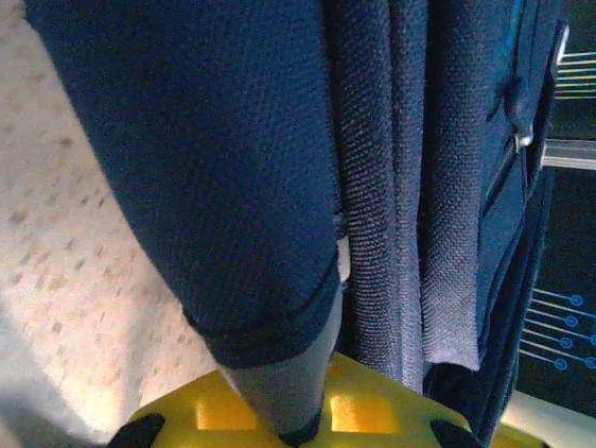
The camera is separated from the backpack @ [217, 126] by 0.05 m.
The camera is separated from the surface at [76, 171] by 0.11 m.
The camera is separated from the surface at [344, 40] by 0.08 m.
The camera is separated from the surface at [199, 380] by 0.07 m.
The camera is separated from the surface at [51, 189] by 0.11 m.
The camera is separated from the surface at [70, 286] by 0.12 m.
